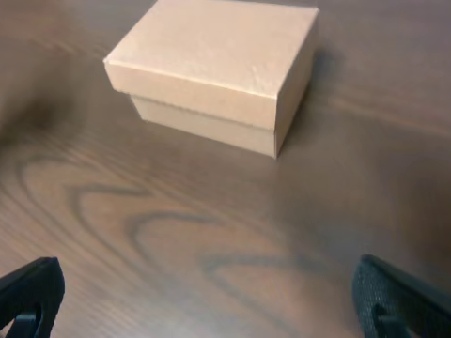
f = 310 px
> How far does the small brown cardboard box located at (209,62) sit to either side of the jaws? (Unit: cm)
Right by 0.2 cm
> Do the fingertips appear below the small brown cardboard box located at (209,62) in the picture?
Yes
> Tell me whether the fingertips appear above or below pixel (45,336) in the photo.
Above
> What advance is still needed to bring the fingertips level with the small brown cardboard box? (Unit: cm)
24.0 cm
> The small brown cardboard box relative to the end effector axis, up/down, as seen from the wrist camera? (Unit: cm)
Up by 4.1 cm
